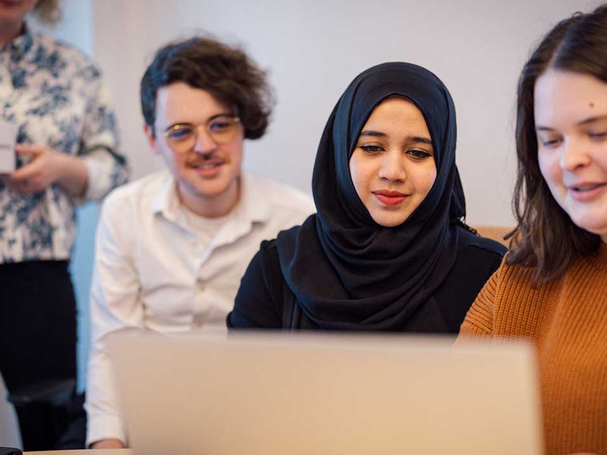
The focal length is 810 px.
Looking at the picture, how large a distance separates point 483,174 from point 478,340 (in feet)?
2.98

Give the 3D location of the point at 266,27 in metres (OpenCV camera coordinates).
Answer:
(-0.12, -0.67, 2.70)

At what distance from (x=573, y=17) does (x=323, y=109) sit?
1405 millimetres

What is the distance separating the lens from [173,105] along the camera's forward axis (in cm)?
194

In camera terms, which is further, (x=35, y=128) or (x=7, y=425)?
(x=7, y=425)

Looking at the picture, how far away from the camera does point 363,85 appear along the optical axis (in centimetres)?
155

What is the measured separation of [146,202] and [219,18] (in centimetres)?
95

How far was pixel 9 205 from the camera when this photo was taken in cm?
217

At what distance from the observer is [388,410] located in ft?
2.35

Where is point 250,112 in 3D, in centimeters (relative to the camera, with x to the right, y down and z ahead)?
(-13, -29, 203)

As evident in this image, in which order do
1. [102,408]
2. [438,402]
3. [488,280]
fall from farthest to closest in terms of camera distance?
1. [102,408]
2. [488,280]
3. [438,402]

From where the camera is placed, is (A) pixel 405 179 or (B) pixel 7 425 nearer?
(A) pixel 405 179

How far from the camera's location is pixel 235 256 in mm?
1980

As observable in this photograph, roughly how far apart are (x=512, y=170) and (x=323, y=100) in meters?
0.76

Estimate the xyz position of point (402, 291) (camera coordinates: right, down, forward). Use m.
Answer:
(0.18, 0.12, 1.50)

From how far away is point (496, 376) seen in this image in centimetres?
68

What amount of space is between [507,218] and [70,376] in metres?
1.25

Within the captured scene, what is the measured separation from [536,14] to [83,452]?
4.99 ft

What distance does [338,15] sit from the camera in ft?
8.24

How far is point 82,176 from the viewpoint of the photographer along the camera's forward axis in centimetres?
223

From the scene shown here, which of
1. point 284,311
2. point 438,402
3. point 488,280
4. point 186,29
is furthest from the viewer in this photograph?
point 186,29

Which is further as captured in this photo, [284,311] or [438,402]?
[284,311]

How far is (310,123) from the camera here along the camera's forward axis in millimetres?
2534
